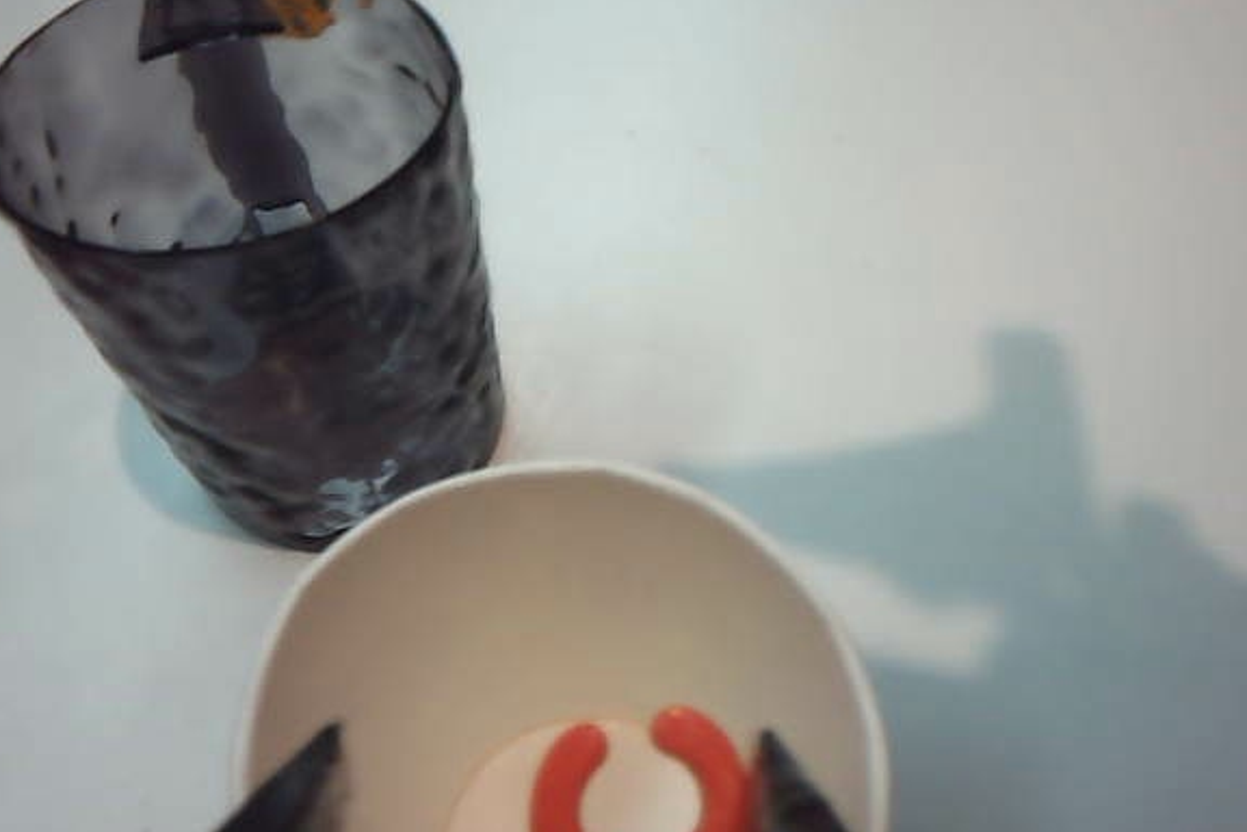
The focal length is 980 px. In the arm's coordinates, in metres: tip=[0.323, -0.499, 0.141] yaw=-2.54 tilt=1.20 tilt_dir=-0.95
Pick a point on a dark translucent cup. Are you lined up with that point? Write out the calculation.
Dark translucent cup: at (221, 150)
Spot straight below the gripper: below the image
Error right in the image ≈ -0.084 m
Error up in the image ≈ 0.139 m
Image right, in the arm's axes = (cos(yaw), sin(yaw)) = (cos(-2.54), sin(-2.54)) = (-0.824, -0.566)
Image up, in the arm's axes = (-sin(yaw), cos(yaw)) = (0.566, -0.824)
Move = error right × image right + error up × image up = -0.084 × (-0.824, -0.566) + 0.139 × (0.566, -0.824) = (0.148, -0.067) m
New position = tip + move = (0.323, -0.499) + (0.148, -0.067) = (0.471, -0.566) m
Length of the move = √(0.148² + (-0.067)²) = 0.162 m
Lined up (within 0.02 m)? 0.162 ≥ 0.02, so no
